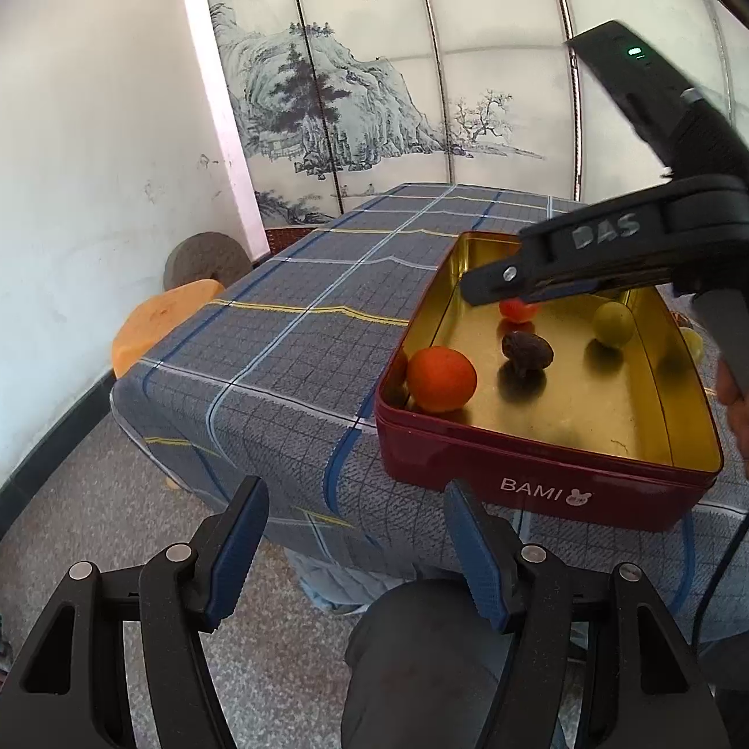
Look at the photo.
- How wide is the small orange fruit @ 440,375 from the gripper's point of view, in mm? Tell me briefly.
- About 37 millimetres, judging by the image.
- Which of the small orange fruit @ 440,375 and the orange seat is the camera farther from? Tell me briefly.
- The orange seat.
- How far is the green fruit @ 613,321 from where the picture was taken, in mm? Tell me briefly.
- 203 millimetres.
